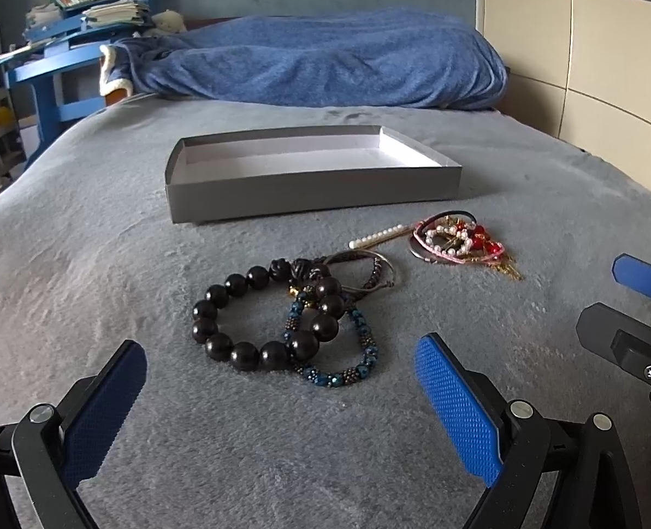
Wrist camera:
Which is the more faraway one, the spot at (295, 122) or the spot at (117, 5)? the spot at (117, 5)
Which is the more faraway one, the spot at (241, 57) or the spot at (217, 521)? the spot at (241, 57)
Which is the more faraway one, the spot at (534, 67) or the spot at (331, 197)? the spot at (534, 67)
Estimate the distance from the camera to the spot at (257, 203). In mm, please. 272 mm
